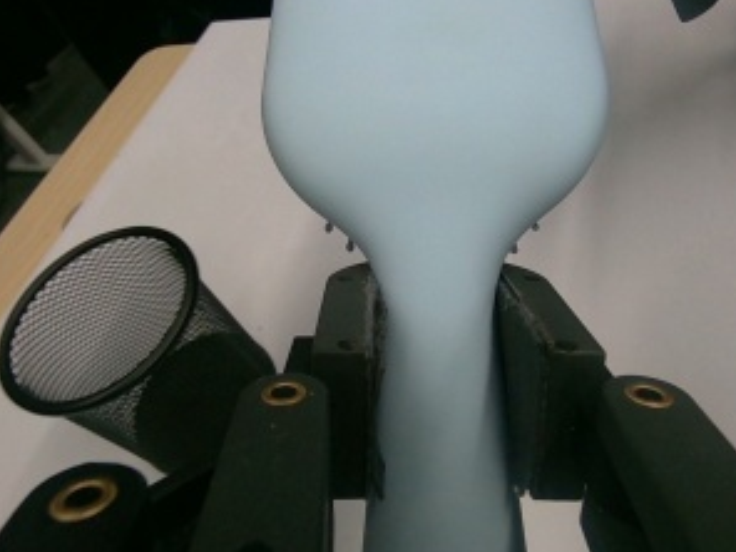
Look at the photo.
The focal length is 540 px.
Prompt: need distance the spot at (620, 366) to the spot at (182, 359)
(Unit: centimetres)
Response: about 20.2 cm

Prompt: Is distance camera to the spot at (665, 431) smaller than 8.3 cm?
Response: yes

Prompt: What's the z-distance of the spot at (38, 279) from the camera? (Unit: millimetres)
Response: about 247 mm

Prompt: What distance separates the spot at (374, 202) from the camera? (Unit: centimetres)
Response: about 8.9 cm

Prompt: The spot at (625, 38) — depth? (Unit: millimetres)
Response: about 395 mm

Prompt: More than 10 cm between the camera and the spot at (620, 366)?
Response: yes

